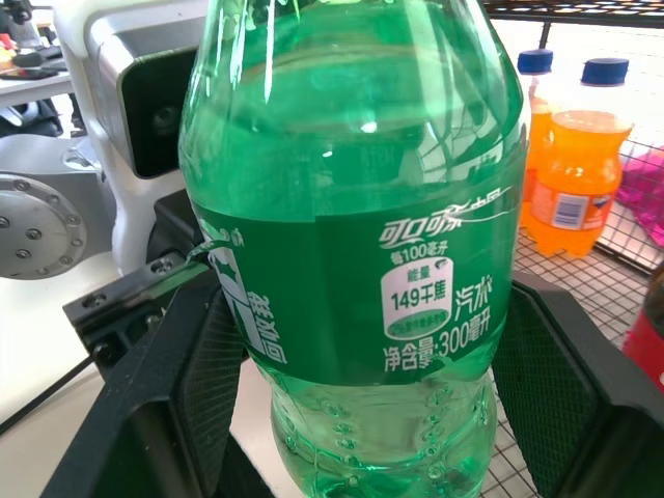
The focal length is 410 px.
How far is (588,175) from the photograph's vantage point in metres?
0.303

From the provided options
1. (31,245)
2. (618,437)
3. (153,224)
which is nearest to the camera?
(618,437)

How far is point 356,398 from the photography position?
0.225 feet

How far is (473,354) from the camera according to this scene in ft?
0.224

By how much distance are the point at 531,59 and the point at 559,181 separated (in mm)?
106

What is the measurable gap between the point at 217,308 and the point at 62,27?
0.244 feet

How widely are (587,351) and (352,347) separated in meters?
0.036

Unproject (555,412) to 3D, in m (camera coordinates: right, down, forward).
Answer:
(0.036, 0.026, 0.064)

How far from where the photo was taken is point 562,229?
332 millimetres

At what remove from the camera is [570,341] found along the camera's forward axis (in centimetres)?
6.3

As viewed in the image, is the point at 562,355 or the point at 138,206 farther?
the point at 138,206

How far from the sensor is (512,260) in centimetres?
6.7

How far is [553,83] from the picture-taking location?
334mm

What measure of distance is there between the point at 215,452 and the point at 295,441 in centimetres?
2.3

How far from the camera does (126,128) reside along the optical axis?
95mm

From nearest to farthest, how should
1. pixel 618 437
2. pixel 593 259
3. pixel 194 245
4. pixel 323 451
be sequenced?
1. pixel 618 437
2. pixel 323 451
3. pixel 194 245
4. pixel 593 259

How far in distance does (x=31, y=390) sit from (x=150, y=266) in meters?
0.237

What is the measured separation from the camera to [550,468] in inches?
2.59

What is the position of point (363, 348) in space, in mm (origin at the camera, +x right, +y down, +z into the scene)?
(5, 15, 61)

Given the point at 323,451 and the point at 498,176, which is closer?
the point at 498,176

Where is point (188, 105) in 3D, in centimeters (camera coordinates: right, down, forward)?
(-2.4, -2.4, 7.0)

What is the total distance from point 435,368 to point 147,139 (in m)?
0.084
